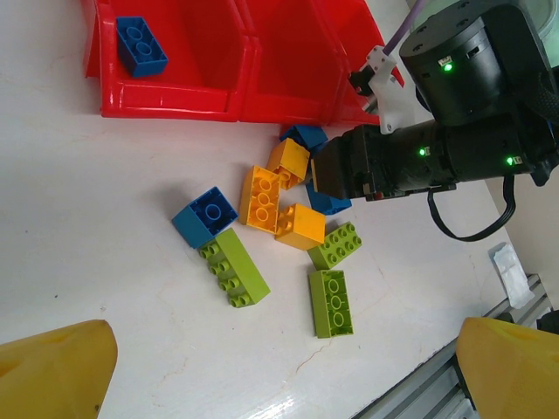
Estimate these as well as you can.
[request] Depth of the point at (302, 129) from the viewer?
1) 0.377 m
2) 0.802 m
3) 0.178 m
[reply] 1
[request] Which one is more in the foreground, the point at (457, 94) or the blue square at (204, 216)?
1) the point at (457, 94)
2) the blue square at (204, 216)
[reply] 1
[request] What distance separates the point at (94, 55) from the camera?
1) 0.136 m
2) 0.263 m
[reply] 2
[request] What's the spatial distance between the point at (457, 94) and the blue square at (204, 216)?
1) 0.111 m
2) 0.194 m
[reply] 2
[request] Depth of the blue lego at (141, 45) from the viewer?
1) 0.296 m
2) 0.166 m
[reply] 1
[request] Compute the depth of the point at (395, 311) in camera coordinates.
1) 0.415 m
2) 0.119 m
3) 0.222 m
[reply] 1
